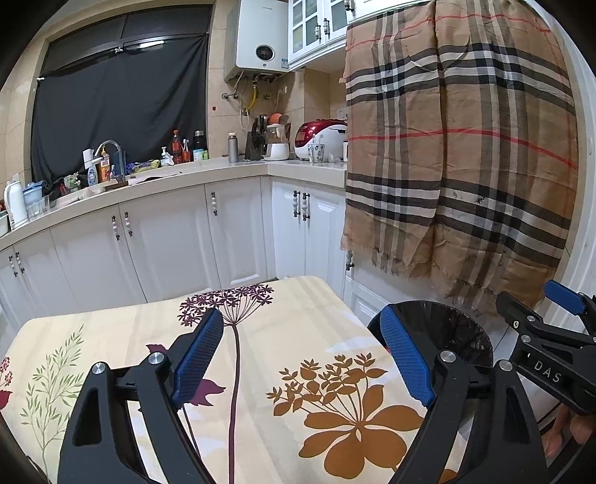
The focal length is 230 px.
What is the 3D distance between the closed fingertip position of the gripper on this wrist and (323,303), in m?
0.240

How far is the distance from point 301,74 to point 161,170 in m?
1.130

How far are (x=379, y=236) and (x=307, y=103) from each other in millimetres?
1157

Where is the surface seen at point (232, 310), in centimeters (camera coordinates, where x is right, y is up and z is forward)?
(-11.0, -9.7, 34.7)

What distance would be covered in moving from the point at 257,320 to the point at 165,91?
1684 mm

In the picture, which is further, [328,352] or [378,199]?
[378,199]

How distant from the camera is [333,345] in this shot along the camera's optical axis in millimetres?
282

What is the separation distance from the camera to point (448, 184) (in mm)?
390

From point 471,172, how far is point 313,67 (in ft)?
4.352

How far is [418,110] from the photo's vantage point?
37.7 centimetres

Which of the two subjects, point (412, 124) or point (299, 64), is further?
point (299, 64)

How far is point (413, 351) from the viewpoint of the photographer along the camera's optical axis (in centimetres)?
7.7

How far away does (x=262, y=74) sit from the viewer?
3.963 feet

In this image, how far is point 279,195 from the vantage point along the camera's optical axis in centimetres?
111.6

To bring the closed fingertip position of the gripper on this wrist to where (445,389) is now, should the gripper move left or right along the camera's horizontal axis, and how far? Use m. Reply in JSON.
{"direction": "right", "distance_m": 0.047}

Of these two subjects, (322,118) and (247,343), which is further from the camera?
(322,118)

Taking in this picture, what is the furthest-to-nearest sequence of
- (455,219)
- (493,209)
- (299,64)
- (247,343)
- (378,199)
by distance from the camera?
1. (299,64)
2. (378,199)
3. (455,219)
4. (493,209)
5. (247,343)

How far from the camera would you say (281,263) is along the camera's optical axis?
131.0 centimetres

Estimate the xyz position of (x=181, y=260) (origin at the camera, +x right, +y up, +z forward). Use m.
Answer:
(-0.608, -0.052, 1.044)

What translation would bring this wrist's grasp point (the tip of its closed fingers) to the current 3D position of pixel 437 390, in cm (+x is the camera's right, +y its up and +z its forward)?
(4.6, -1.2, -7.5)

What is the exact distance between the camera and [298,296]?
1.257 ft

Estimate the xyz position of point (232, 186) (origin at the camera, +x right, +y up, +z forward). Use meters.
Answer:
(-0.339, 0.313, 1.063)

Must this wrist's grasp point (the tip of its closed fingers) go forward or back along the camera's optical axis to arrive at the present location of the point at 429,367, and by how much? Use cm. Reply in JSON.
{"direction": "back", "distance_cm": 6.4}

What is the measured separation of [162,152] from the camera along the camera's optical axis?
1260 millimetres

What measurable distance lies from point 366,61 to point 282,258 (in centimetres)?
103.0

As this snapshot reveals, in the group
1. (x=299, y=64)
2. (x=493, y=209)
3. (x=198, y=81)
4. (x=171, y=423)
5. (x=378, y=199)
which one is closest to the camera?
(x=171, y=423)

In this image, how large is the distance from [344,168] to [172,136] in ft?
4.213
